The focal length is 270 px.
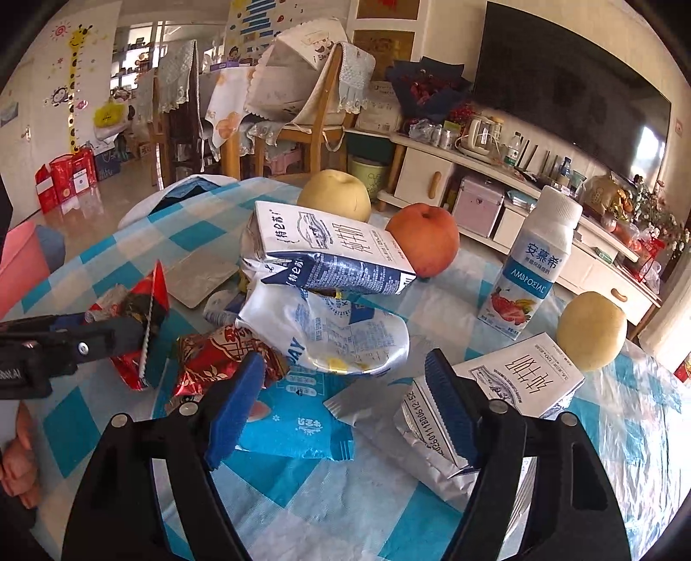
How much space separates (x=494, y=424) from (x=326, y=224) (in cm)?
16.7

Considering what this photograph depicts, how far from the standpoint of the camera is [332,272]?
0.168 meters

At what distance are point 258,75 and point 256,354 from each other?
4.540 ft

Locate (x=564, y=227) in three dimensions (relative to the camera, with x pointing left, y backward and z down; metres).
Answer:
(-0.167, -0.151, -0.045)

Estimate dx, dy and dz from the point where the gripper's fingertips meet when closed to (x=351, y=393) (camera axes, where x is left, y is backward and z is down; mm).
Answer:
(-1, -13, 25)

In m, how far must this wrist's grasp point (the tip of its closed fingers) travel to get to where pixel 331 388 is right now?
0.032

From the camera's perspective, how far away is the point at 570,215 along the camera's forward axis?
5.74 inches

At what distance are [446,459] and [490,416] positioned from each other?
0.172ft

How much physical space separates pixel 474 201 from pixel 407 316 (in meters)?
1.103

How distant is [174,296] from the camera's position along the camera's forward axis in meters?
0.190

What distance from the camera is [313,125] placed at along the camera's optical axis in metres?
1.135

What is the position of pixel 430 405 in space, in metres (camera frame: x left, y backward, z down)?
(-0.039, -0.111, 0.056)

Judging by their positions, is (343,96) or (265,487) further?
(343,96)

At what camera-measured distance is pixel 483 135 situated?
100.8 centimetres

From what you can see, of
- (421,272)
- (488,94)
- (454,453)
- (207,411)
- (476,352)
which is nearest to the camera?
(207,411)

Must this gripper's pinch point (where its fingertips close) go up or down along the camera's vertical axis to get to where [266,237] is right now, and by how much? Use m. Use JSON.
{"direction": "up", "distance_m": 0.065}

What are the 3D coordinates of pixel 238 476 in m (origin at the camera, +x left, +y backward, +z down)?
(0.059, -0.107, 0.103)

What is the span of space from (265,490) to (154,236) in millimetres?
302

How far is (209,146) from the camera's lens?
1.146 metres

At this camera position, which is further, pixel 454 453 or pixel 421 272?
pixel 421 272

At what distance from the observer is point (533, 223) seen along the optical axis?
6.65 inches

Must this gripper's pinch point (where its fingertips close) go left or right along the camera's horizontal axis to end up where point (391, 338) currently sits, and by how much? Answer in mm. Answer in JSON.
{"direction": "right", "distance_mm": 22}

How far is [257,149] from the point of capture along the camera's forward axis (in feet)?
4.373

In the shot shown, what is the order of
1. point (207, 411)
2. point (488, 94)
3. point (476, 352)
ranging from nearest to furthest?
point (207, 411), point (476, 352), point (488, 94)

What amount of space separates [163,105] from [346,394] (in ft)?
5.193

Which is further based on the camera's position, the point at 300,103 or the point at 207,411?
the point at 300,103

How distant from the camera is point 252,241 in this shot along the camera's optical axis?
158mm
